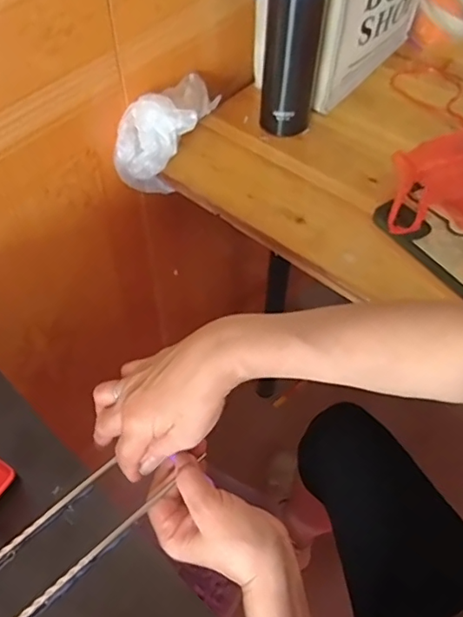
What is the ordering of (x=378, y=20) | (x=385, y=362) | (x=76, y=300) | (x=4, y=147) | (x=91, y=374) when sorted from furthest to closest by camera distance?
(x=91, y=374)
(x=76, y=300)
(x=378, y=20)
(x=4, y=147)
(x=385, y=362)

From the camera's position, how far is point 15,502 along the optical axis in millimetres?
420

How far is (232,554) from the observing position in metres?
0.376

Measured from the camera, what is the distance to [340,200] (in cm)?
66.7

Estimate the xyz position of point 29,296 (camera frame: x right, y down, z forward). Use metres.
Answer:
(-0.279, -0.016, 0.736)

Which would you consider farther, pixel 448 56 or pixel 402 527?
pixel 448 56

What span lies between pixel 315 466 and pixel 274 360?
1.267ft

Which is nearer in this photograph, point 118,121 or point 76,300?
point 118,121

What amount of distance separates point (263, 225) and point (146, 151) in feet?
0.610

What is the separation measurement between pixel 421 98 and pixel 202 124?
0.297 meters

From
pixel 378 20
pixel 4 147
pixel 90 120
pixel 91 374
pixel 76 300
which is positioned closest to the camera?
pixel 4 147

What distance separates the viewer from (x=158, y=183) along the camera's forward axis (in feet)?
2.425

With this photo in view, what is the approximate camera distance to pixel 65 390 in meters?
0.898

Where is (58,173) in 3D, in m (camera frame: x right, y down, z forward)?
(-0.211, -0.163, 0.661)

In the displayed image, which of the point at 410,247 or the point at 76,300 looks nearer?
the point at 410,247

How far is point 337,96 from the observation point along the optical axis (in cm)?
76.0

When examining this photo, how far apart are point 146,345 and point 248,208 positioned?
0.449 metres

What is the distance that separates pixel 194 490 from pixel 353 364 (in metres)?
0.148

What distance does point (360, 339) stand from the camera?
1.258 feet

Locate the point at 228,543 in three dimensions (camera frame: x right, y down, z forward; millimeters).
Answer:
(-2, 168, 375)

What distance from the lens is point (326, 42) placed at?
26.97 inches

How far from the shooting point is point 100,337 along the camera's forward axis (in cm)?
92.0

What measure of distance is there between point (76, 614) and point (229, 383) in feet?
0.650
